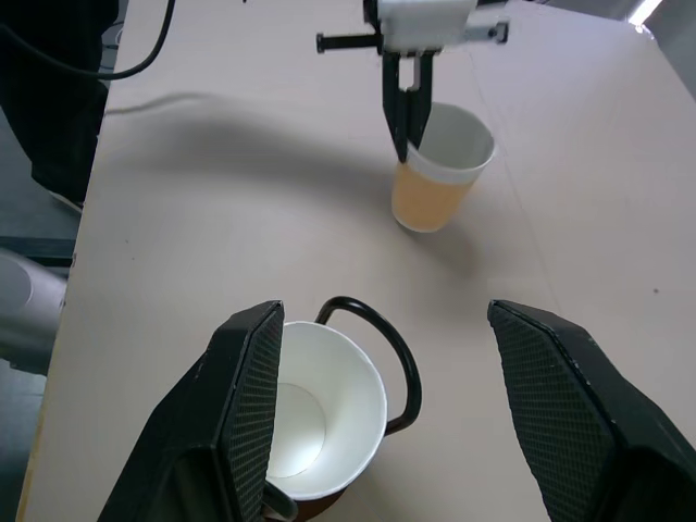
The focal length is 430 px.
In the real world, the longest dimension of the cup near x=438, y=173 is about 104 millimetres.
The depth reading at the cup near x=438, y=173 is 311 millimetres.
